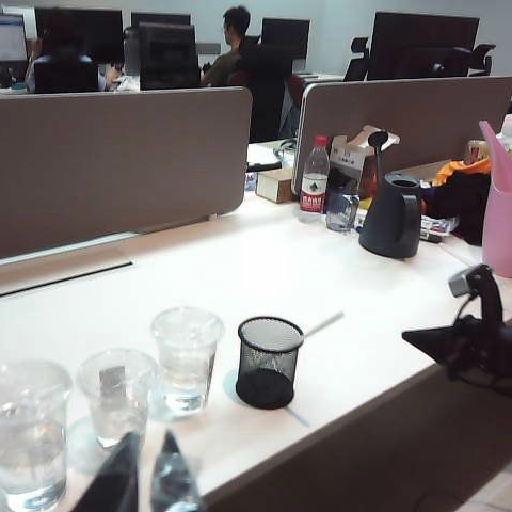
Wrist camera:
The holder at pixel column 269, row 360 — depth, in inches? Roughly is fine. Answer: 25 inches
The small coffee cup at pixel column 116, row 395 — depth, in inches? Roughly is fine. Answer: 21 inches
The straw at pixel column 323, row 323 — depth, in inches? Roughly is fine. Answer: 31 inches
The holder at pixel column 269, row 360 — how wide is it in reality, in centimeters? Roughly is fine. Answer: 8 centimeters
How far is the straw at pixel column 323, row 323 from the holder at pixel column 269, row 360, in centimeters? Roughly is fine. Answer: 19 centimeters
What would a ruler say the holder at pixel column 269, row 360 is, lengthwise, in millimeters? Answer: 126 millimeters
